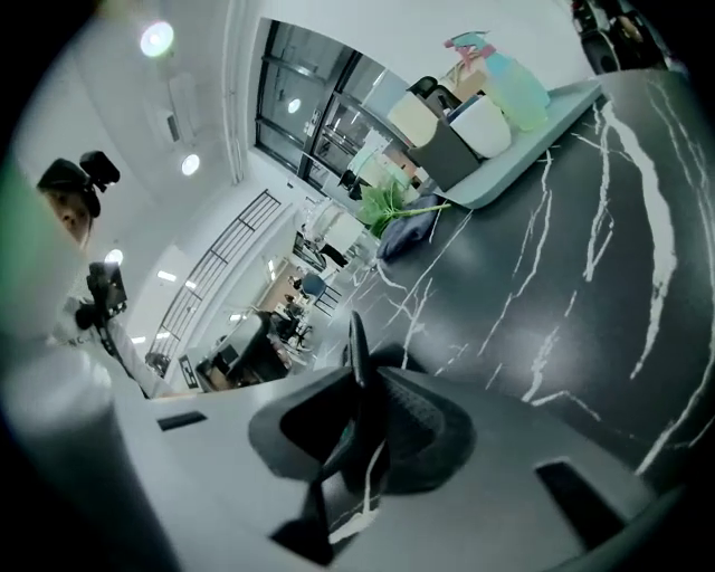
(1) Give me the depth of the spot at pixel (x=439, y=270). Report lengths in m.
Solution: 0.17 m
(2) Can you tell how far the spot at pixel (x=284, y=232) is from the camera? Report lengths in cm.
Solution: 506 cm
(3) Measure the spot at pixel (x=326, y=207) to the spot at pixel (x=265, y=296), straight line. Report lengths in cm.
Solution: 523 cm
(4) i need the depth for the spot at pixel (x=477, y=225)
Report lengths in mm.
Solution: 153 mm
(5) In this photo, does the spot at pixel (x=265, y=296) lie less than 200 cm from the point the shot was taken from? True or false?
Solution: False
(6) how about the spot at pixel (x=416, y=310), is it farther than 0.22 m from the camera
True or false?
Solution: False
